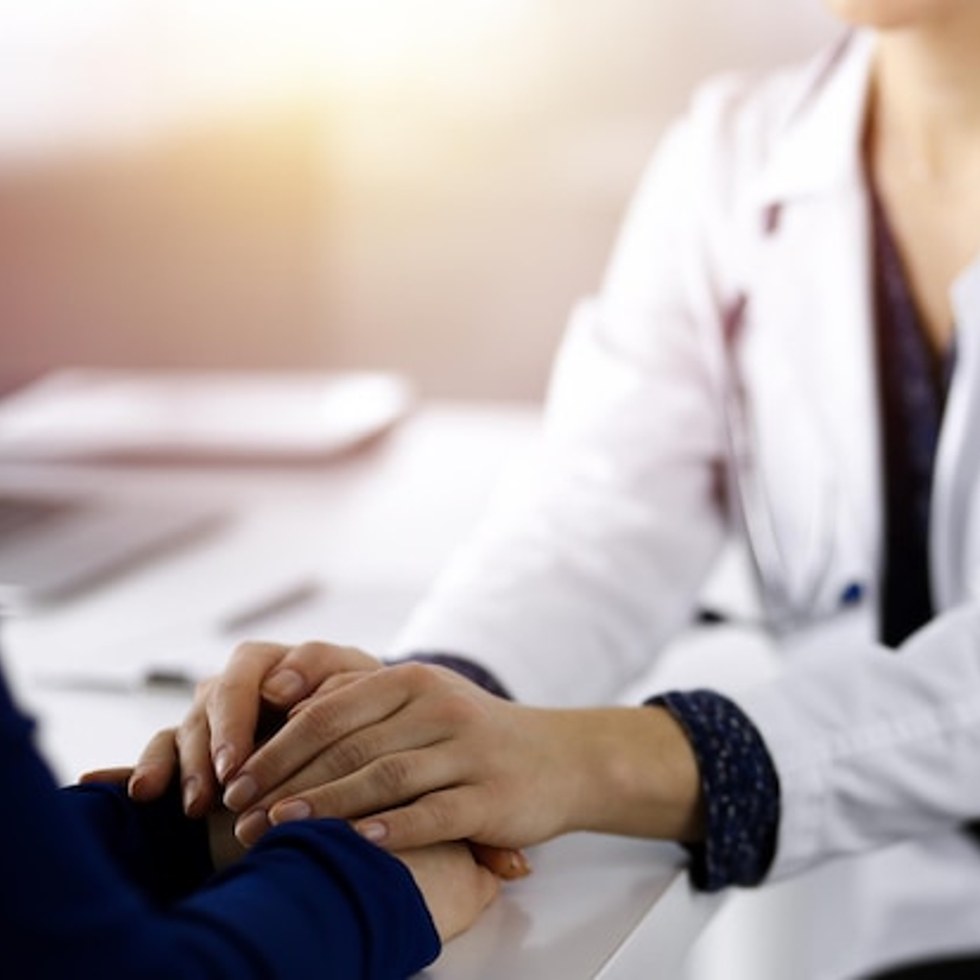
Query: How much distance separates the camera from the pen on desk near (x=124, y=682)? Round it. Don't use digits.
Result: five feet
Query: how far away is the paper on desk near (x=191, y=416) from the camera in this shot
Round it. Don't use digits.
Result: seven feet
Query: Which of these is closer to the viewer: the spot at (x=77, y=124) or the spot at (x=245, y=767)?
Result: the spot at (x=245, y=767)
